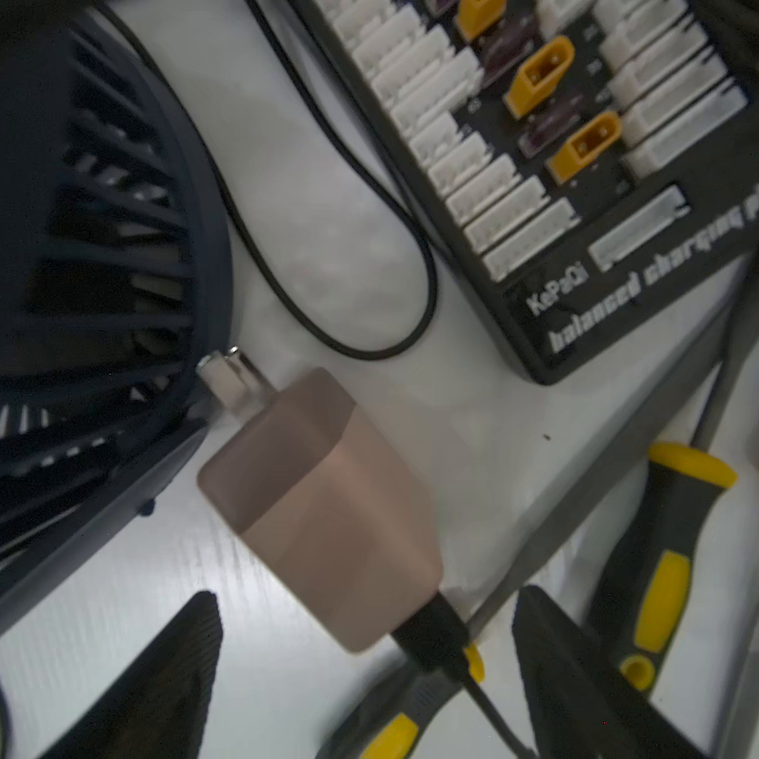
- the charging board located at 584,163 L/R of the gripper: Right
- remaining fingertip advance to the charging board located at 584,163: 3.8 cm
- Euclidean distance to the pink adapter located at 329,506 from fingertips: 3.2 cm
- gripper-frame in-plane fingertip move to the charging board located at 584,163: 4.6 cm right; 8.5 cm up
